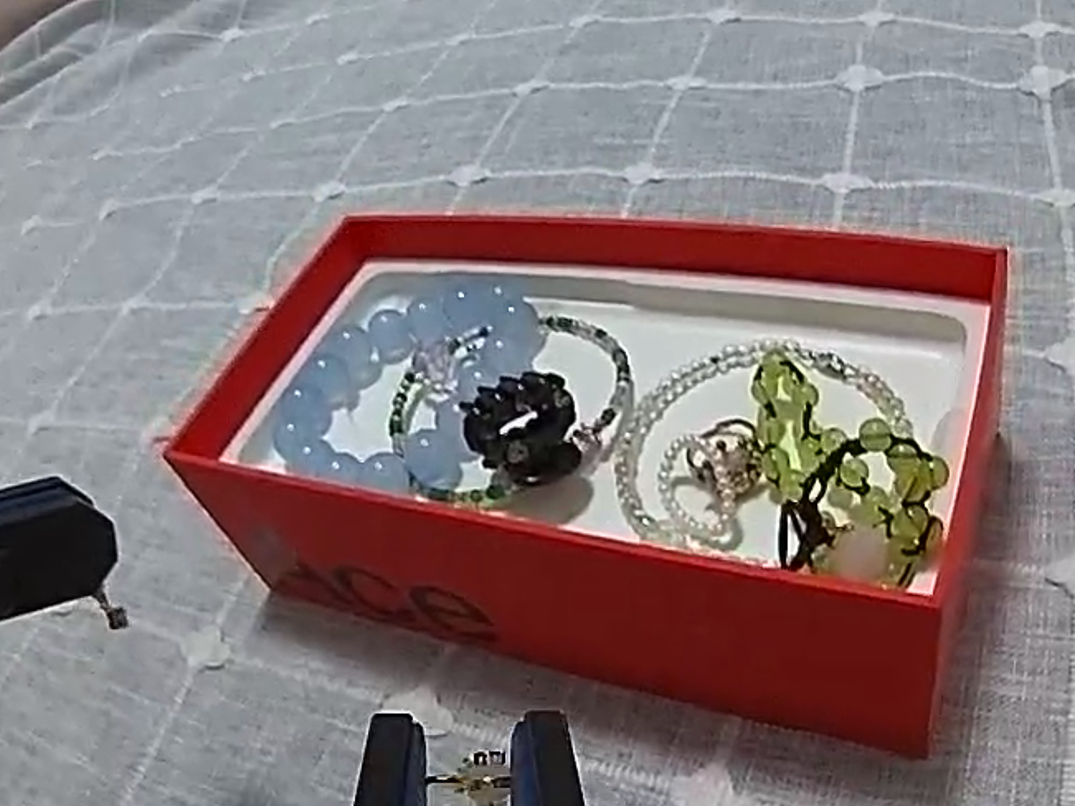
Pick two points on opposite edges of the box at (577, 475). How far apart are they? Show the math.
Physical span ≈ 10.8 cm
Endpoints: (533, 661), (638, 221)
Span in the image = √((638 - 533)² + (661 - 221)²) = 452 px
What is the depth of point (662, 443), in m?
0.215
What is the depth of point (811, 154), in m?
0.325
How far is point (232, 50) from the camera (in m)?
0.613
